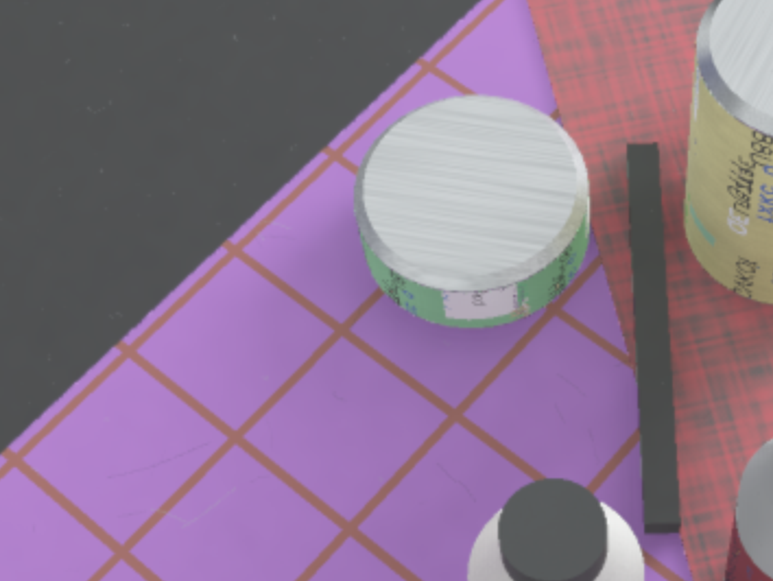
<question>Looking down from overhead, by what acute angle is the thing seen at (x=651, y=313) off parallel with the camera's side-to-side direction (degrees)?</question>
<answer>88°</answer>
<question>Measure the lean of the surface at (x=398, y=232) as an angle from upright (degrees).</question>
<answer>90°</answer>
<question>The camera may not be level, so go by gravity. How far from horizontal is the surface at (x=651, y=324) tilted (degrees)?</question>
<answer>0°</answer>
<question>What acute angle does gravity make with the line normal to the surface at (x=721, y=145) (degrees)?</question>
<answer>90°</answer>
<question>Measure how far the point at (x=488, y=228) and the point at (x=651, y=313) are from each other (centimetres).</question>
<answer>7 cm</answer>
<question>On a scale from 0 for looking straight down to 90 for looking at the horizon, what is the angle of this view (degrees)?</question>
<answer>31°</answer>
